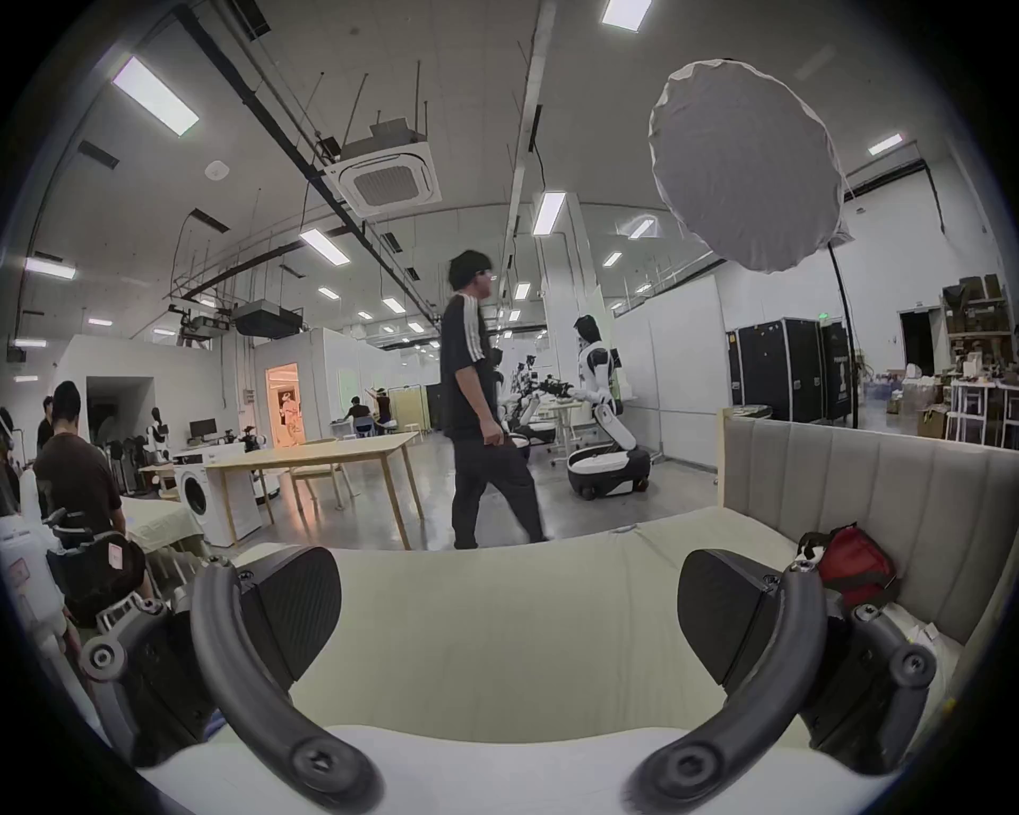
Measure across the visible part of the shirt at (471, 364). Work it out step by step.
Physical size ≈ 22.8 cm
Endpoints: (440, 366), (491, 364)
Size in the image = √((491 - 440)² + (366 - 364)²) = 51 px
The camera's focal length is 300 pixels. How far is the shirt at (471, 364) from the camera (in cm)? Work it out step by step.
Distance from the camera = focal length × physical size / size in the image = 300 × 22.8 / 51 = 134.1 cm
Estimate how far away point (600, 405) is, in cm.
243.7
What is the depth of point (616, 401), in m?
2.526
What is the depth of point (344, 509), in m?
2.736
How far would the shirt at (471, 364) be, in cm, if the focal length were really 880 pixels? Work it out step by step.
Distance from the camera = focal length × physical size / size in the image = 880 × 22.8 / 51 = 393.4 cm
